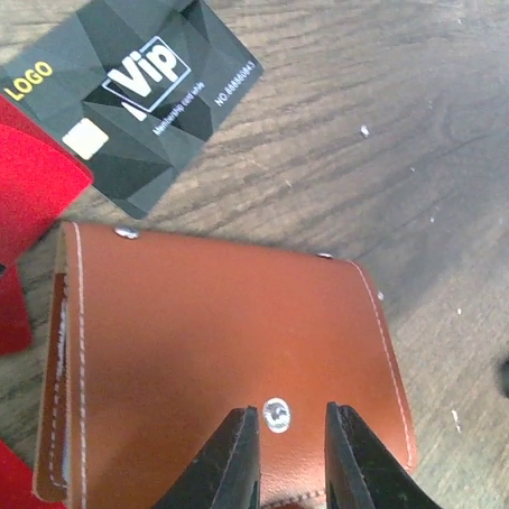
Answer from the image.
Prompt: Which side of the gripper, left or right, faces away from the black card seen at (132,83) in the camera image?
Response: Right.

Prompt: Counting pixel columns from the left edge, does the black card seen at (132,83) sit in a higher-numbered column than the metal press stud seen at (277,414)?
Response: No.

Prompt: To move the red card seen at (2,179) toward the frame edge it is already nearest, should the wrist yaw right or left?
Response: Right.

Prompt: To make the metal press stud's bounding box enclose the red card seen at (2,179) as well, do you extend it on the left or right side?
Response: Left.

